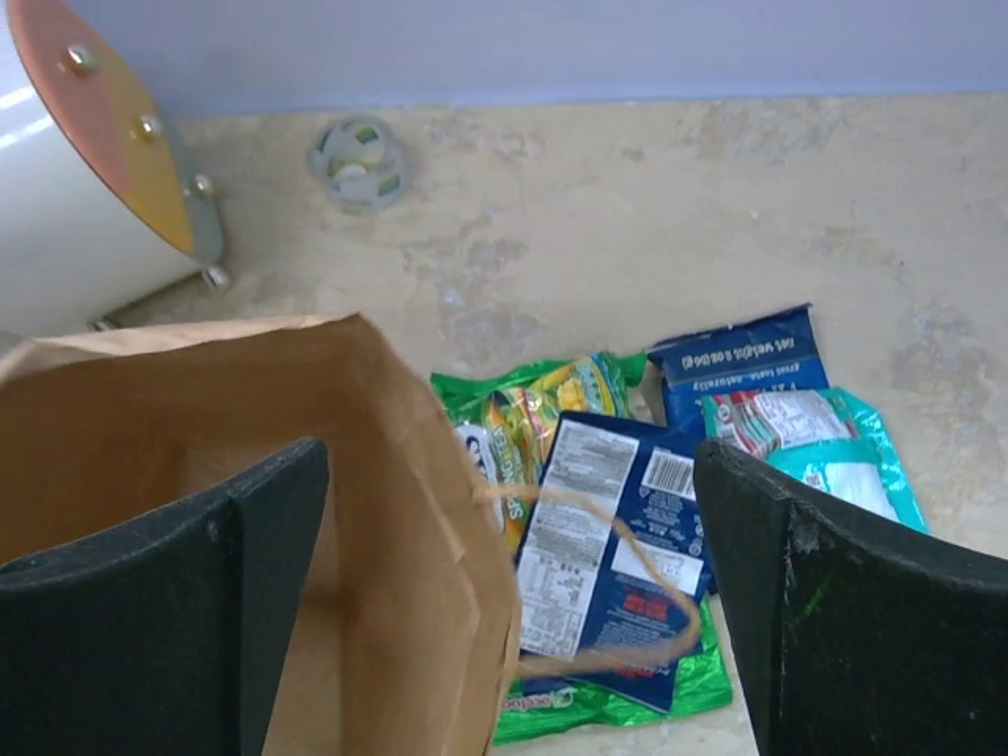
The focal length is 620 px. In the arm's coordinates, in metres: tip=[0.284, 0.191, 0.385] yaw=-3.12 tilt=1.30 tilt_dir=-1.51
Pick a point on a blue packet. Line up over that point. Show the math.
Blue packet: at (589, 594)
Spot straight below the gripper: (583, 583)
Error right in the image ≈ 0.004 m
Error up in the image ≈ -0.008 m
Image right, in the arm's axes = (cos(yaw), sin(yaw)) = (cos(-3.12), sin(-3.12)) = (-1.000, -0.022)
Image up, in the arm's axes = (-sin(yaw), cos(yaw)) = (0.022, -1.000)
Move = error right · image right + error up · image up = 0.004 · (-1.000, -0.022) + (-0.008) · (0.022, -1.000) = (-0.004, 0.008) m
New position = tip + move = (0.284, 0.191) + (-0.004, 0.008) = (0.280, 0.199) m
Length of the move = √((-0.004)² + 0.008²) = 0.009 m
Lined up before the move (within 0.02 m)? 0.009 < 0.02, so yes
